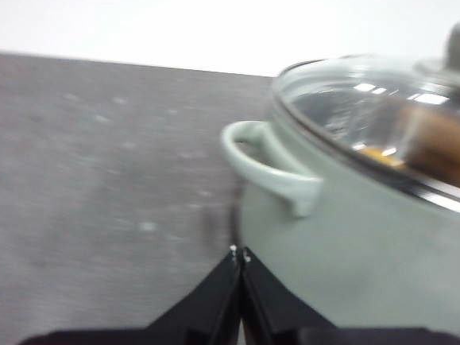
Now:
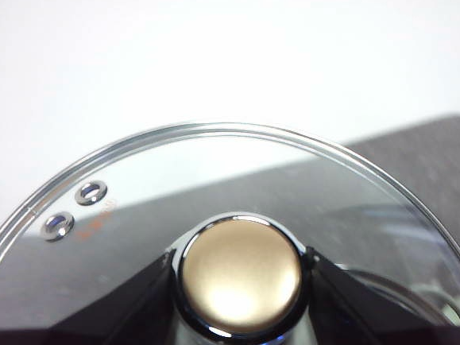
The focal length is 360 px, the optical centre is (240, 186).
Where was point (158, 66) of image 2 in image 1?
out of view
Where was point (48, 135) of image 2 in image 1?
out of view
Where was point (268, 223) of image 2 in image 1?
moved
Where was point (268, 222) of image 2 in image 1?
moved
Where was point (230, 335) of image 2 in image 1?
moved
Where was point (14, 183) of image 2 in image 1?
out of view
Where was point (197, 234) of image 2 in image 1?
moved
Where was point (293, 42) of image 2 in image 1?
out of view
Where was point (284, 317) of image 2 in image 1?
moved
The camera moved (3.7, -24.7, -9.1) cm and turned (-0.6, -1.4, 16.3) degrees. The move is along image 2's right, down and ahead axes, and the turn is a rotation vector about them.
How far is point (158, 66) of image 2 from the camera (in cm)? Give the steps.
Same point in image 1: out of view, so can't triangulate
Depth by eye ≈ 69.6 cm
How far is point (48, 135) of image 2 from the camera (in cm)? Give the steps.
Same point in image 1: out of view, so can't triangulate
Depth by eye ≈ 68.1 cm
